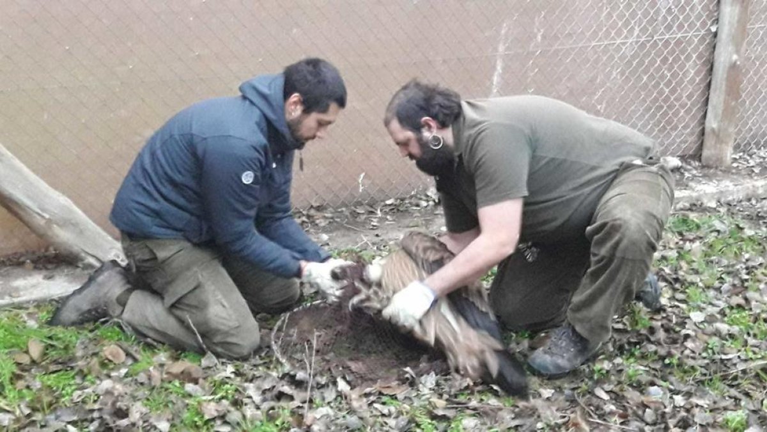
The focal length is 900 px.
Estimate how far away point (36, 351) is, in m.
4.250
